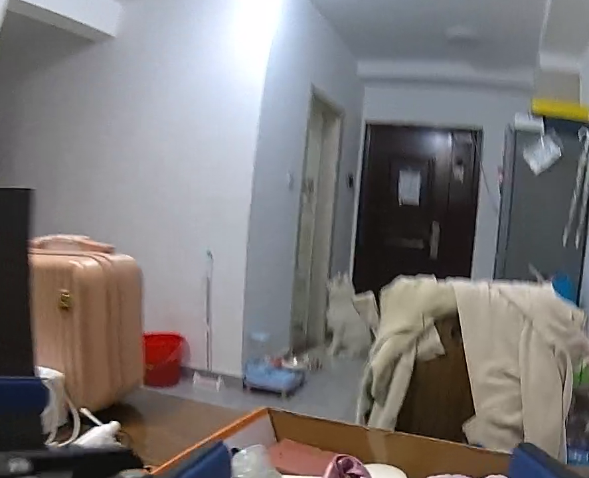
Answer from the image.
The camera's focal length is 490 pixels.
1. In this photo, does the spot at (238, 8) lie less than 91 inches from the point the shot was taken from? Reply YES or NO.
NO.
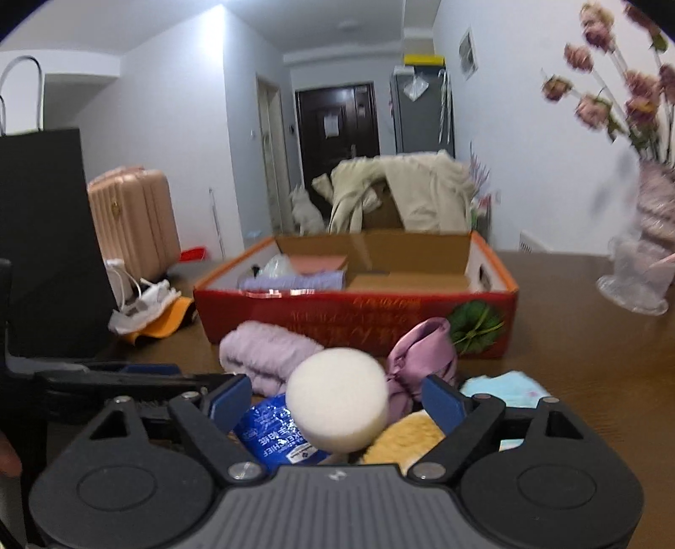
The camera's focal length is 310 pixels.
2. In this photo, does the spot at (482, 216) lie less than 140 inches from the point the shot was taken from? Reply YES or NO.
YES.
